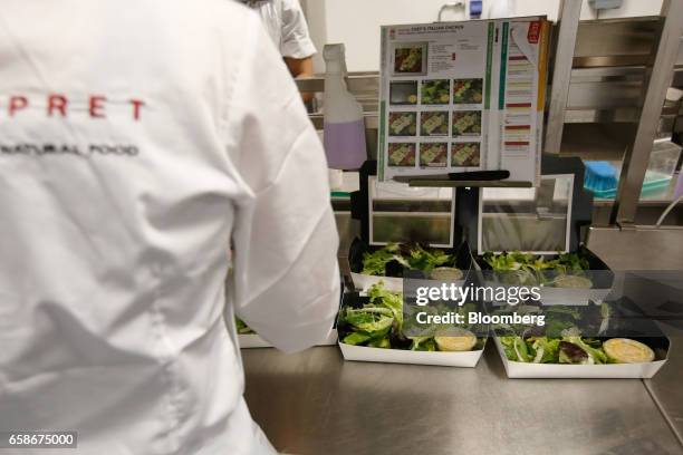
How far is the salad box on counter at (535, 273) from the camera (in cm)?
103.2
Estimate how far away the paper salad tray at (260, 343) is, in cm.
100.1
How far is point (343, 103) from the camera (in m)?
1.14
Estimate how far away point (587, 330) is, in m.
0.91
